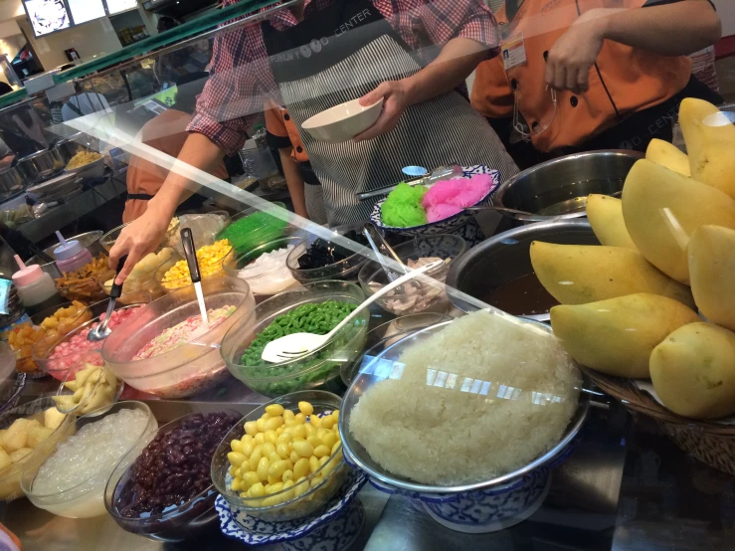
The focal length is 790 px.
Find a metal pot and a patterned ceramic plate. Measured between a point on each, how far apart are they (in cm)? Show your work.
Metal pot: pixel (512, 268), depth ≈ 99.4 cm
Patterned ceramic plate: pixel (288, 527), depth ≈ 91.3 cm
Offset in the image plane ≈ 40.5 cm
Depth offset = 99.4 - 91.3 = 8.1 cm
Distance = sqrt(offset in the image plane^2 + depth offset^2) = sqrt(40.5^2 + 8.1^2) = 41.3 cm
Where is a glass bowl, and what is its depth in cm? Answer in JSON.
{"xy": [185, 357], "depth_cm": 125.8}
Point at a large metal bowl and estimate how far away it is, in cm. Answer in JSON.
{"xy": [429, 489], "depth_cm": 76.3}
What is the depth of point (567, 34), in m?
0.92
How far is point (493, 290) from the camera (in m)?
0.98
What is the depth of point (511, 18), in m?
1.05
